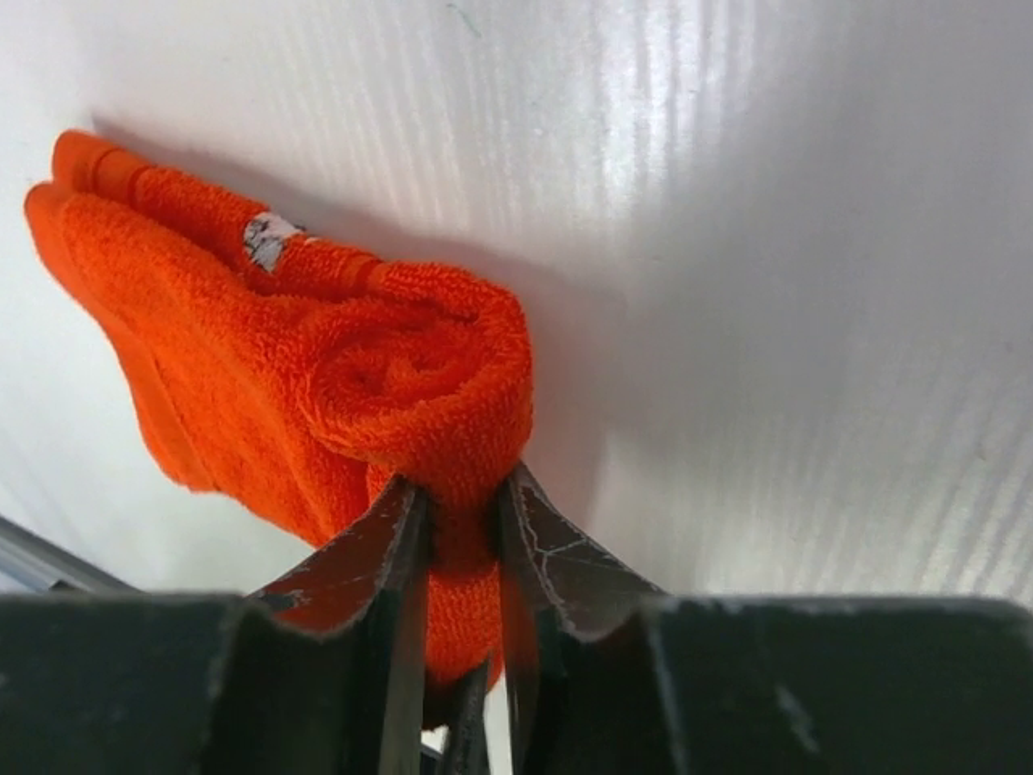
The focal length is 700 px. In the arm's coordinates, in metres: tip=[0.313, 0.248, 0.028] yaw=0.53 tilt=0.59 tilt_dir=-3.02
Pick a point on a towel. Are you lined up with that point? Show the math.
Towel: pixel (325, 364)
Where the gripper would land: (511, 413)
Offset right in the picture ≈ -0.028 m
Offset up in the picture ≈ 0.022 m
Picture right, in the arm's axes = (cos(yaw), sin(yaw)) = (cos(0.53), sin(0.53)) = (0.863, 0.506)
Picture up, in the arm's axes = (-sin(yaw), cos(yaw)) = (-0.506, 0.863)
Move = offset right · picture right + offset up · picture up = -0.028 · (0.863, 0.506) + 0.022 · (-0.506, 0.863) = (-0.035, 0.005) m
New position = tip + move = (0.313, 0.248) + (-0.035, 0.005) = (0.278, 0.253) m
Distance to move = √((-0.035)² + 0.005²) = 0.035 m
Lined up (within 0.02 m)? 0.035 ≥ 0.02, so no
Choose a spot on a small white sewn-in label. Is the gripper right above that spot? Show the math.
Small white sewn-in label: pixel (271, 230)
Where the gripper would land: (511, 413)
Offset right in the picture ≈ -0.059 m
Offset up in the picture ≈ 0.036 m
Picture right, in the arm's axes = (cos(yaw), sin(yaw)) = (cos(0.53), sin(0.53)) = (0.863, 0.506)
Picture up, in the arm's axes = (-sin(yaw), cos(yaw)) = (-0.506, 0.863)
Move = offset right · picture right + offset up · picture up = -0.059 · (0.863, 0.506) + 0.036 · (-0.506, 0.863) = (-0.069, 0.001) m
New position = tip + move = (0.313, 0.248) + (-0.069, 0.001) = (0.244, 0.249) m
Distance to move = √((-0.069)² + 0.001²) = 0.069 m
Lined up (within 0.02 m)? 0.069 ≥ 0.02, so no
